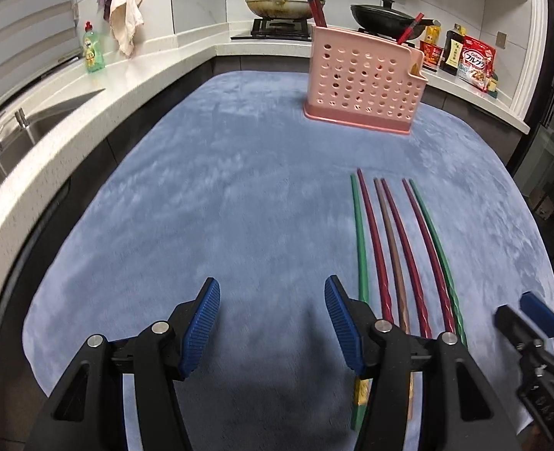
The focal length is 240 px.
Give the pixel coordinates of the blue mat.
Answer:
(231, 199)

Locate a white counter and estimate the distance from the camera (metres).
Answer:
(104, 101), 0.277 metres

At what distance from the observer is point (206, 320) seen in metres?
0.095

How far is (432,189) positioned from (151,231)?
0.321 metres

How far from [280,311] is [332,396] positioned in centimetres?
7.2

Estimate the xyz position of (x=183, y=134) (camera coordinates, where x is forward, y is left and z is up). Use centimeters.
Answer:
(29.5, 13.0, 12.7)

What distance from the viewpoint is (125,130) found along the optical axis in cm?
32.5

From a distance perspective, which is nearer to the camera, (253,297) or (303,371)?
(303,371)

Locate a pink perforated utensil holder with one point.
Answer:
(364, 80)

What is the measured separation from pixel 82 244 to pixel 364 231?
27.6cm

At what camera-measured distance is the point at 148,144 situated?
281 millimetres

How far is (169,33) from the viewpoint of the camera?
525 mm

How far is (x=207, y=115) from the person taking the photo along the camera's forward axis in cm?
33.1

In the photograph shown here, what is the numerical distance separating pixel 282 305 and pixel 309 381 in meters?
0.058

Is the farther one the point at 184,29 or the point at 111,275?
the point at 184,29

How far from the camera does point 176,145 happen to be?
0.278m

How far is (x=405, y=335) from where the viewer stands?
0.226 ft

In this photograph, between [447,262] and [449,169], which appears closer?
[447,262]

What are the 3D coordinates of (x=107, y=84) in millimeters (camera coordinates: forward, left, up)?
(358, 382, 316)

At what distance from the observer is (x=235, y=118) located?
32.3cm
